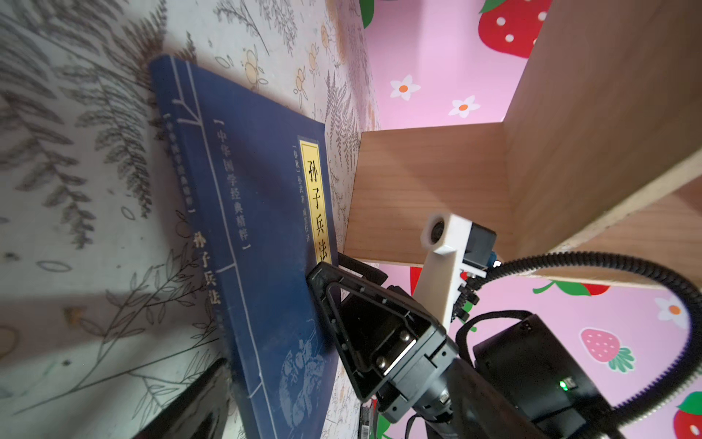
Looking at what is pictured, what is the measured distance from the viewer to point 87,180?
0.241 ft

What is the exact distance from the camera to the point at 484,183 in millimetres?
313

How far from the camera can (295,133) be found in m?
0.152

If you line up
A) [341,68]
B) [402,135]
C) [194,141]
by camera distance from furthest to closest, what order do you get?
1. [402,135]
2. [341,68]
3. [194,141]

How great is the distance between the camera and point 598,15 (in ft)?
0.540

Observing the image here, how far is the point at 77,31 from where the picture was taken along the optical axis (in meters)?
0.070

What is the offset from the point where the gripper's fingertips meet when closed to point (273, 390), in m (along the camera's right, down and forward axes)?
(-0.032, 0.022, 0.026)

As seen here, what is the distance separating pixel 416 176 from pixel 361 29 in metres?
0.225

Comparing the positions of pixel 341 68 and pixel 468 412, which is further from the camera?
pixel 341 68

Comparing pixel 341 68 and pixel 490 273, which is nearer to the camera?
pixel 490 273

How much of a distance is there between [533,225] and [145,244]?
0.966 feet

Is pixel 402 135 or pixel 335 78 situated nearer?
pixel 335 78

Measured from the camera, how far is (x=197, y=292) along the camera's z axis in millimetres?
113

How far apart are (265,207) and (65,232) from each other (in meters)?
0.065

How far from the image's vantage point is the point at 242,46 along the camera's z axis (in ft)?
0.431

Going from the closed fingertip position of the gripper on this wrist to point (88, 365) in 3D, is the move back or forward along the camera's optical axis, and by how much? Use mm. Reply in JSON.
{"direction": "back", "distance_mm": 19}

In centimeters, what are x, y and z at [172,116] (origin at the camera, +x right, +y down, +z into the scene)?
(-5.5, -3.5, 8.0)

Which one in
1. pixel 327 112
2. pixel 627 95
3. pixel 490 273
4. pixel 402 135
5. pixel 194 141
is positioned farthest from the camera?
pixel 402 135

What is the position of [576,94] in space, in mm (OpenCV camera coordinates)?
(173, -94, 181)

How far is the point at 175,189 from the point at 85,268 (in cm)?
3.8

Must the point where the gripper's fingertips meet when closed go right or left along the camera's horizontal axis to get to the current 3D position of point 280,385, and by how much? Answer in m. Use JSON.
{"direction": "left", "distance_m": 0.030}

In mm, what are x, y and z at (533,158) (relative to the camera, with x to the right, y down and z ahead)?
(190, -67, 241)

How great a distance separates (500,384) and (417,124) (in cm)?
57.1

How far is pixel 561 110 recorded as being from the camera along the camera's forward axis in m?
0.200

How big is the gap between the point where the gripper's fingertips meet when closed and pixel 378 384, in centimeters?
7.4

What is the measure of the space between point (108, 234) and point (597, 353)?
0.834m

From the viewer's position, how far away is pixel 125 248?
84 mm
